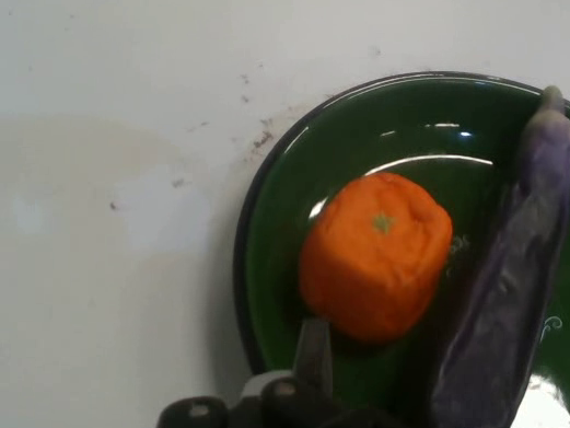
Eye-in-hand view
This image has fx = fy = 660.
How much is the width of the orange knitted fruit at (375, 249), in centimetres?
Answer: That'd be about 5.9 cm.
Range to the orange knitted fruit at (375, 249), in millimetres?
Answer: I'd say 253 mm.
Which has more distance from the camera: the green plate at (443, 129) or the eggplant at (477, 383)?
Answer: That would be the green plate.
